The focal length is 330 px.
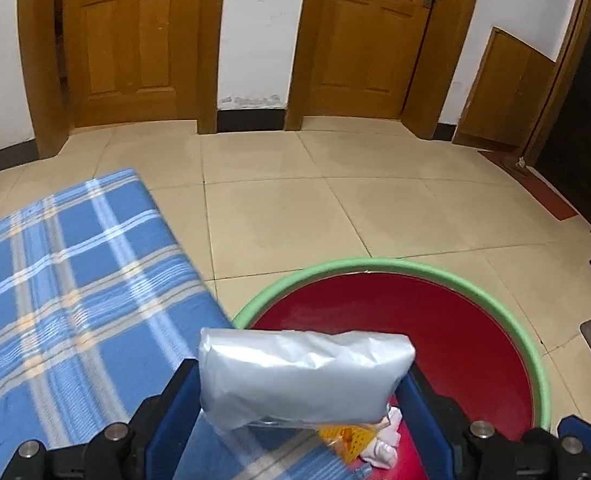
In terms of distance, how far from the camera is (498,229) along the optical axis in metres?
1.325

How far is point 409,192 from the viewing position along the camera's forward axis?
1.412 meters

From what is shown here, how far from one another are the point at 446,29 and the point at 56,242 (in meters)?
2.133

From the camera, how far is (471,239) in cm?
122.9

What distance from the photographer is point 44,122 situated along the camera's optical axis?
4.109 ft

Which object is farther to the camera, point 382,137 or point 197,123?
point 382,137

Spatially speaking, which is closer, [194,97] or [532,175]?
[194,97]

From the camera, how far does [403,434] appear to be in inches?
14.22

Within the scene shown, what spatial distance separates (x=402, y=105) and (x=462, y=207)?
1.019m

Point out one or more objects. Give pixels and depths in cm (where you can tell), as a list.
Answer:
- white plastic-wrapped packet (303,375): 9.3 cm
- blue plaid table (11,326)

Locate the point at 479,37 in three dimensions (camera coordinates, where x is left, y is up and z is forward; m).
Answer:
(-1.082, 1.264, 1.507)

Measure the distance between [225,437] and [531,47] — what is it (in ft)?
8.356

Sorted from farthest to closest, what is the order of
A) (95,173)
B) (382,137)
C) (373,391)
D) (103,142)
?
(382,137)
(103,142)
(95,173)
(373,391)

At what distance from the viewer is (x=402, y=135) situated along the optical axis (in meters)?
1.928

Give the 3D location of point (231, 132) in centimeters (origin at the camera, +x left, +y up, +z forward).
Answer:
(33.1, 56.2, 163.8)

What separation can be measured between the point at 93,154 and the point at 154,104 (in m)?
0.454

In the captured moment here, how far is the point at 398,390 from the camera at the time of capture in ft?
0.337

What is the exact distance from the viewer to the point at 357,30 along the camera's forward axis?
5.313 feet
